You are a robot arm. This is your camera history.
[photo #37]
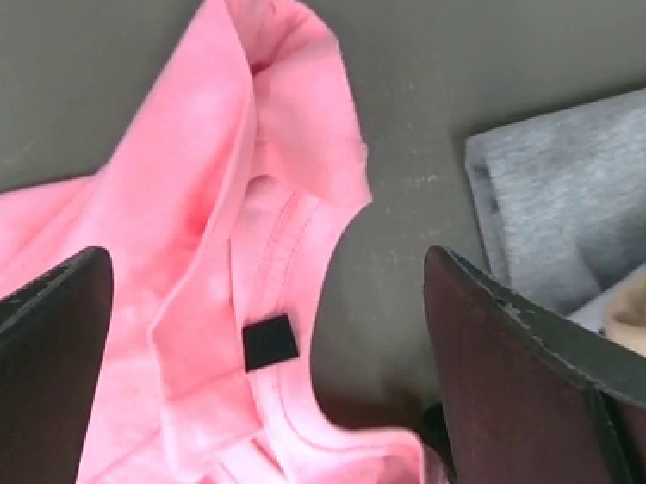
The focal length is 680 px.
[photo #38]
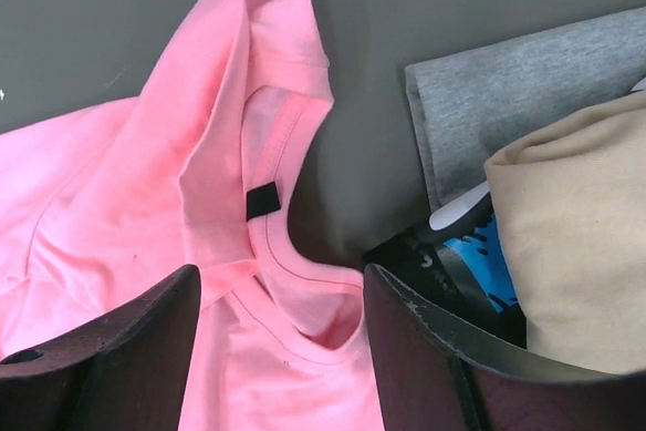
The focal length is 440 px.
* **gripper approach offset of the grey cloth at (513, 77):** 10.2 centimetres
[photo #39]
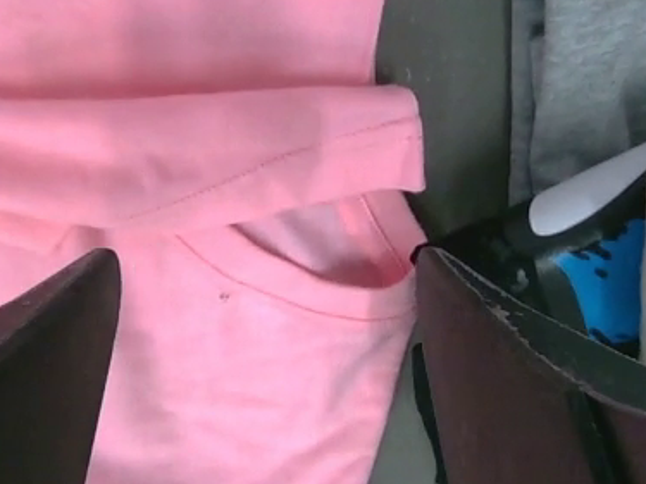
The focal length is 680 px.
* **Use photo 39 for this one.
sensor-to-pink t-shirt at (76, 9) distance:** 20.7 centimetres
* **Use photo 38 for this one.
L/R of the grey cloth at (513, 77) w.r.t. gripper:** right
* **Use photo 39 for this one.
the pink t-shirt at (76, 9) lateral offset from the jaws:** 6.0 centimetres to the left
